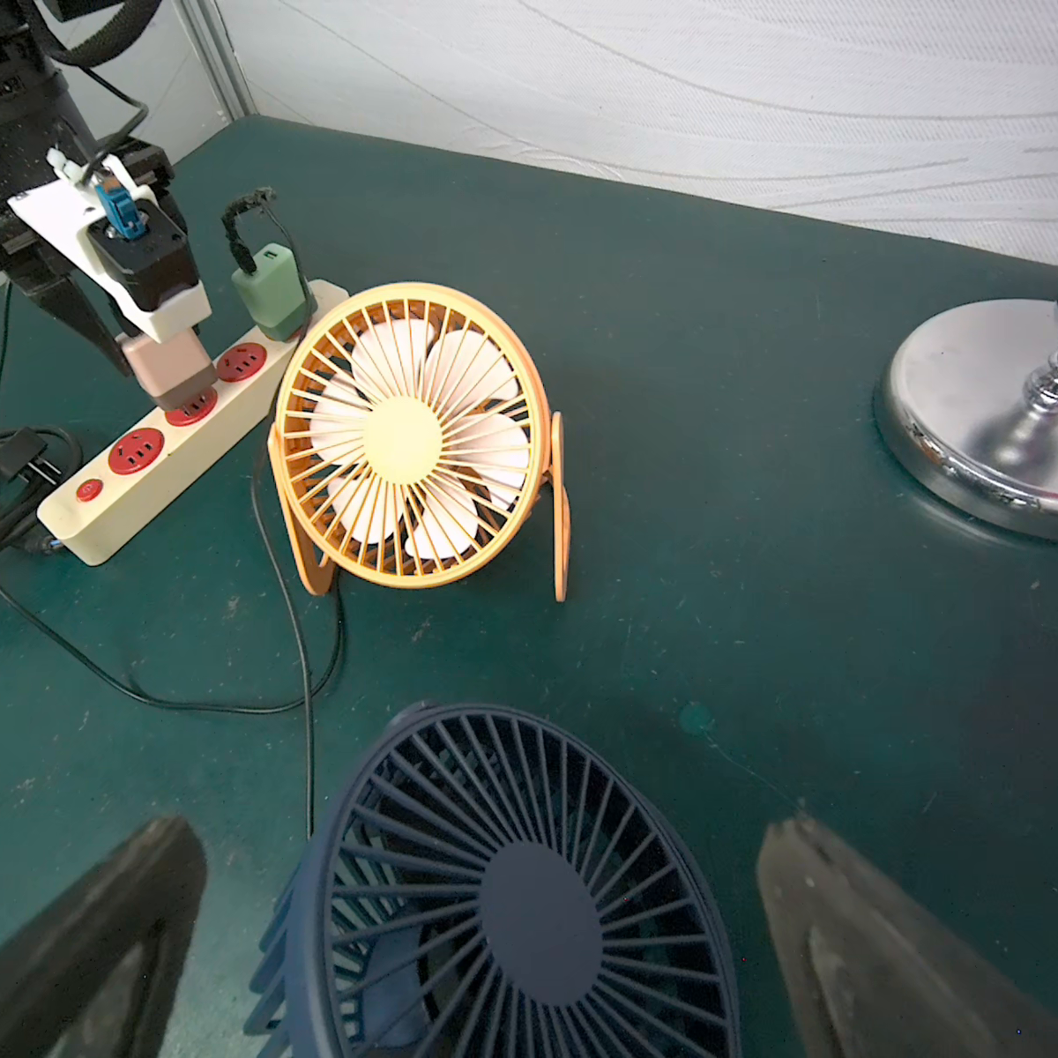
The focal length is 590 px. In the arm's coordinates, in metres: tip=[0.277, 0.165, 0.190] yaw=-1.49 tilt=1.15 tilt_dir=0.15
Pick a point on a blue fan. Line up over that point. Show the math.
Blue fan: at (494, 912)
Where the gripper would land: (509, 926)
Offset right in the picture ≈ -0.004 m
Offset up in the picture ≈ 0.003 m
Picture right, in the arm's axes = (cos(yaw), sin(yaw)) = (cos(-1.49), sin(-1.49)) = (0.081, -0.997)
Picture up, in the arm's axes = (-sin(yaw), cos(yaw)) = (0.997, 0.081)
Move = offset right × picture right + offset up × picture up = -0.004 × (0.081, -0.997) + 0.003 × (0.997, 0.081) = (0.003, 0.004) m
Goal = tip + move = (0.277, 0.165) + (0.003, 0.004) = (0.280, 0.169) m
Distance to move = √(0.003² + 0.004²) = 0.005 m
Already lined up (within 0.02 m)? 0.005 < 0.02, so yes
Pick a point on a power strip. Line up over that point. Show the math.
Power strip: at (130, 482)
Where the gripper would land: (509, 926)
Offset right in the picture ≈ -0.241 m
Offset up in the picture ≈ 0.233 m
Picture right, in the arm's axes = (cos(yaw), sin(yaw)) = (cos(-1.49), sin(-1.49)) = (0.081, -0.997)
Picture up, in the arm's axes = (-sin(yaw), cos(yaw)) = (0.997, 0.081)
Move = offset right × picture right + offset up × picture up = -0.241 × (0.081, -0.997) + 0.233 × (0.997, 0.081) = (0.213, 0.259) m
Goal = tip + move = (0.277, 0.165) + (0.213, 0.259) = (0.490, 0.424) m
Distance to move = √(0.213² + 0.259²) = 0.335 m
Already lined up (within 0.02 m)? 0.335 ≥ 0.02, so no
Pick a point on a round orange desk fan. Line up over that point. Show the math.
Round orange desk fan: at (418, 431)
Where the gripper would land: (509, 926)
Offset right in the picture ≈ -0.038 m
Offset up in the picture ≈ 0.190 m
Picture right, in the arm's axes = (cos(yaw), sin(yaw)) = (cos(-1.49), sin(-1.49)) = (0.081, -0.997)
Picture up, in the arm's axes = (-sin(yaw), cos(yaw)) = (0.997, 0.081)
Move = offset right × picture right + offset up × picture up = -0.038 × (0.081, -0.997) + 0.190 × (0.997, 0.081) = (0.186, 0.053) m
Goal = tip + move = (0.277, 0.165) + (0.186, 0.053) = (0.463, 0.218) m
Distance to move = √(0.186² + 0.053²) = 0.193 m
Already lined up (within 0.02 m)? 0.193 ≥ 0.02, so no
